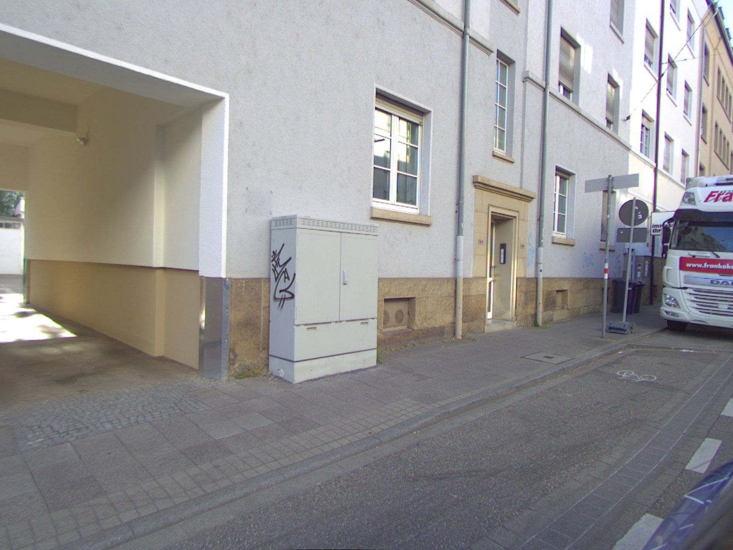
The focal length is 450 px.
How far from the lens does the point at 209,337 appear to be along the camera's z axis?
5058 mm

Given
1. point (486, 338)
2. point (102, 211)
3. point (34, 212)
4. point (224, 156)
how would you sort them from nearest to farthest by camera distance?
point (224, 156)
point (102, 211)
point (486, 338)
point (34, 212)

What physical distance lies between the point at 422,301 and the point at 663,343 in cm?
513

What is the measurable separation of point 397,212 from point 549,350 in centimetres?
335

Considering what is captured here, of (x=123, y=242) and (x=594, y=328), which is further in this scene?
(x=594, y=328)

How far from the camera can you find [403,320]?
7.64 metres

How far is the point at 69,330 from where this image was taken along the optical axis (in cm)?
763

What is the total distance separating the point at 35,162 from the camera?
36.6 ft

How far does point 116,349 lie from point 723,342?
38.3 ft

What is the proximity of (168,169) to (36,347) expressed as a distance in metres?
3.15

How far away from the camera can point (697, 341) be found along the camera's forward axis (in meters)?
9.87

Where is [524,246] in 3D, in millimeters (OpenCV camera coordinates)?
(3546, -624, 10508)

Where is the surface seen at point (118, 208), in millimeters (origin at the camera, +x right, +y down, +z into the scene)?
(-3943, -1011, 6960)

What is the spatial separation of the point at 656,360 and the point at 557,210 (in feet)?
16.1

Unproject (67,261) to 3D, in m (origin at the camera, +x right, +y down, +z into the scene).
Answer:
(-6.43, -0.28, 9.34)

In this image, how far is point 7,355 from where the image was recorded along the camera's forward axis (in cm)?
566

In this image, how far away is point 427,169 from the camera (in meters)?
7.85

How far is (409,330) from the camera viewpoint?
7.48 metres

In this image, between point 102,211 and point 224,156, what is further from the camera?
point 102,211

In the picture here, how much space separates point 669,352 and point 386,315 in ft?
17.0

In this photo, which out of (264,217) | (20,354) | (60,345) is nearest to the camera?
(264,217)

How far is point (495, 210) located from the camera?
9.55 m

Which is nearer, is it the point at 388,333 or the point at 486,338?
the point at 388,333
